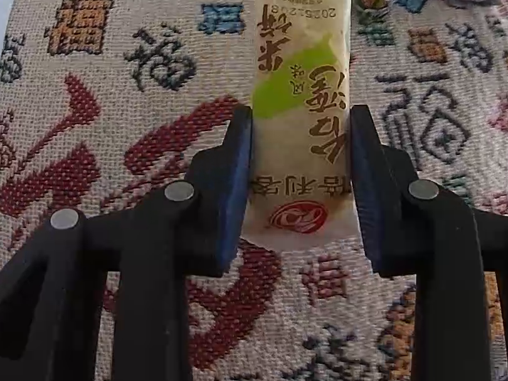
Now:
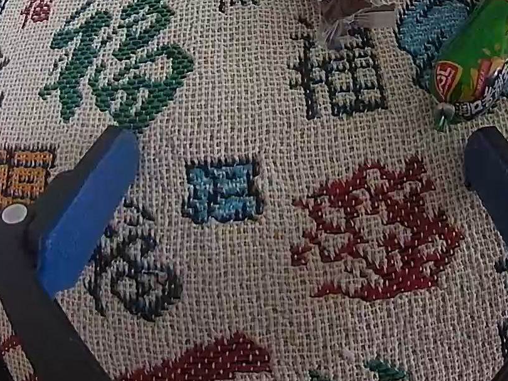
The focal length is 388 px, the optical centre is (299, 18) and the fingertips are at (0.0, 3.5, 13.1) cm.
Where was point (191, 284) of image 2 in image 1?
[202, 66]
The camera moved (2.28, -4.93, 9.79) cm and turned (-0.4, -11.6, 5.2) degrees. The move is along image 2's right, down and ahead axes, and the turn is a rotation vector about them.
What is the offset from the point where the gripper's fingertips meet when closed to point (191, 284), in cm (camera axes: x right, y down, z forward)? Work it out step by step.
In image 1: (202, 66)
Lens distortion: too large to triangulate
Depth ≈ 8.5 cm
Right of the camera ≈ -3.0 cm
Down from the camera ≈ 7.3 cm
From the fingertips = (right, down, depth) - fingertips = (-3.0, 7.3, 8.5) - (0.0, 3.5, 13.1) = (-3.0, 3.8, -4.6) cm
Would closing now pinch that exact spot? no
